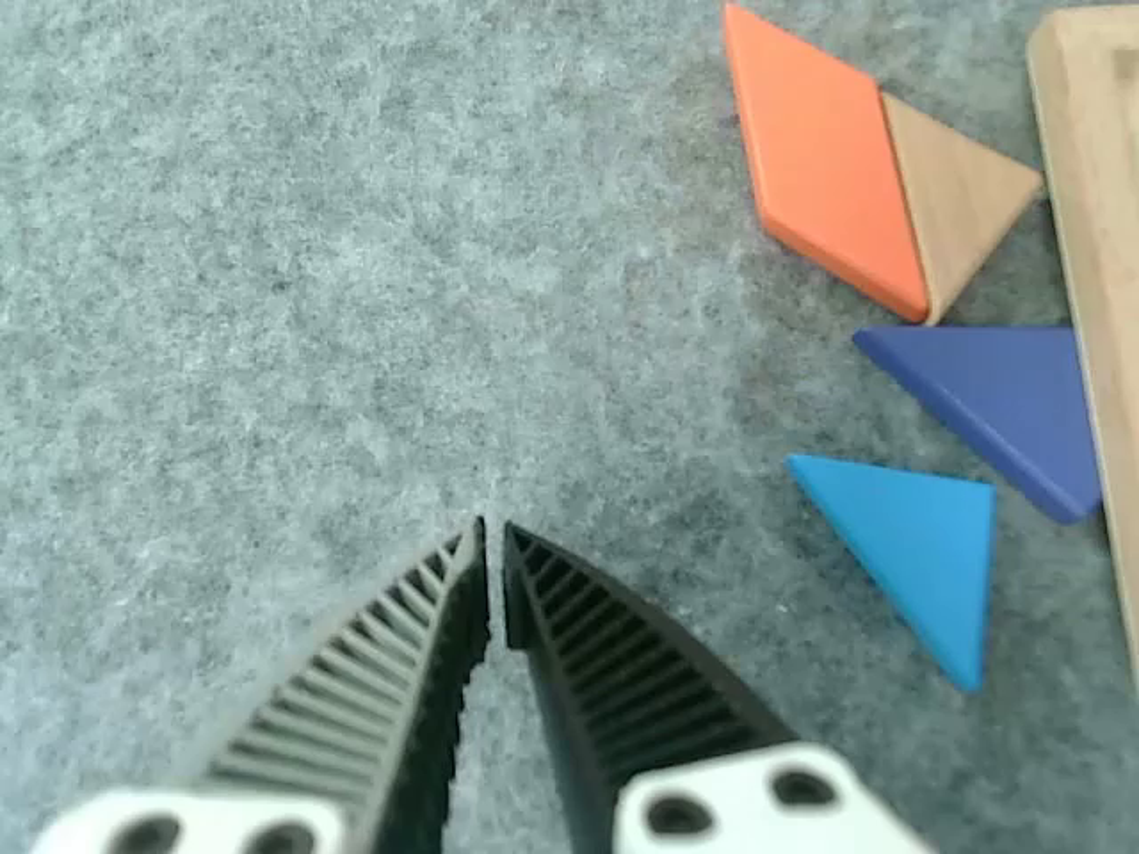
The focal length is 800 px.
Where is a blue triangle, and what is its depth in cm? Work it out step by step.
Location: (910, 543)
Edges: (875, 580), (994, 487)
Size in pixels = sqrt((994 - 875)^2 + (580 - 487)^2) = 151 px
Physical size: about 2.4 cm
Depth = focal length * physical size / size in pixels = 800 * 2.4 / 151 = 12.7 cm
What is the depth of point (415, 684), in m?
0.091
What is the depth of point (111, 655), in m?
0.156
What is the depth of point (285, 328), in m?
0.166
